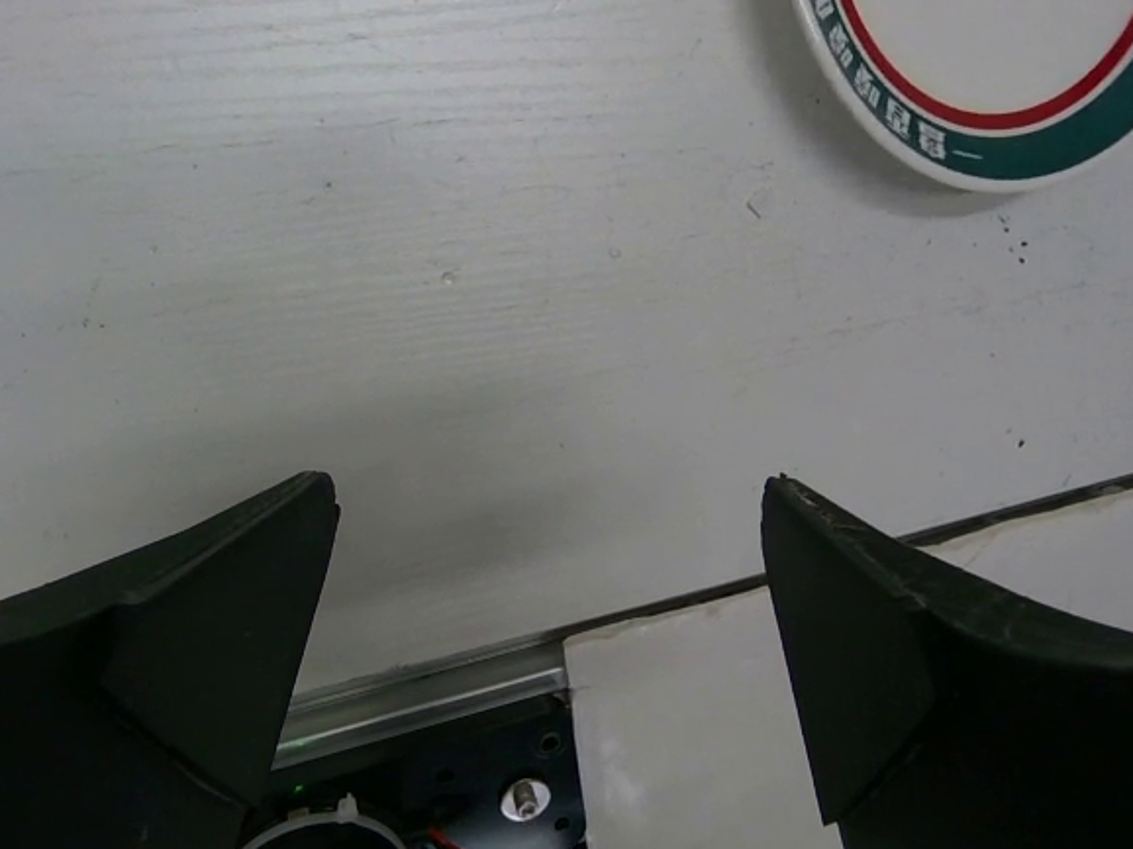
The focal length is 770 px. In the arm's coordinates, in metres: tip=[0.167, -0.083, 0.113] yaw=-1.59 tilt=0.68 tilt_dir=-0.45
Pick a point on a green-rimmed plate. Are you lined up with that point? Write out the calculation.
Green-rimmed plate: pixel (998, 55)
Going straight down, the gripper lands at: (453, 376)
Offset right in the picture ≈ 0.192 m
Offset up in the picture ≈ 0.102 m
Picture right, in the arm's axes = (cos(yaw), sin(yaw)) = (cos(-1.59), sin(-1.59)) = (-0.019, -1.000)
Picture up, in the arm's axes = (-sin(yaw), cos(yaw)) = (1.000, -0.019)
Move = offset right * picture right + offset up * picture up = 0.192 * (-0.019, -1.000) + 0.102 * (1.000, -0.019) = (0.098, -0.194) m
Target = tip + move = (0.167, -0.083) + (0.098, -0.194) = (0.265, -0.277) m
Distance to move = sqrt(0.098^2 + (-0.194)^2) = 0.217 m
Lined up (within 0.02 m)? 0.217 >= 0.02, so no
